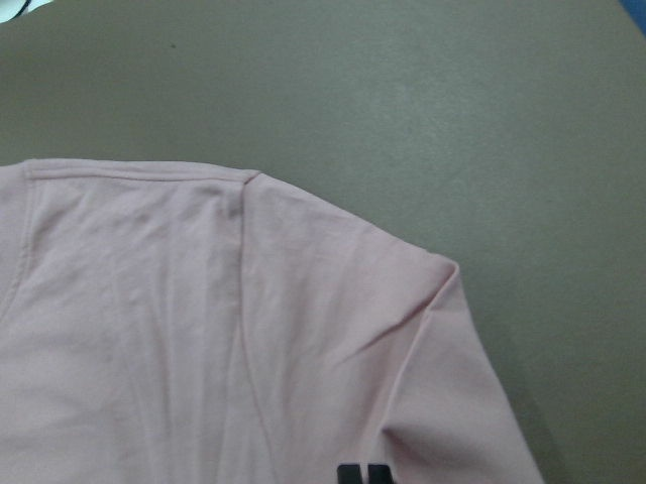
* **the point at (551, 166) observed depth:** 197 mm.
* **depth of the point at (227, 215):** 222 mm.
* **the point at (137, 224)-the point at (472, 454) closer to camera:** The point at (472, 454).
* **d(the point at (490, 378), the point at (227, 215)):** 134 mm.
* **depth to the point at (14, 176):** 258 mm.
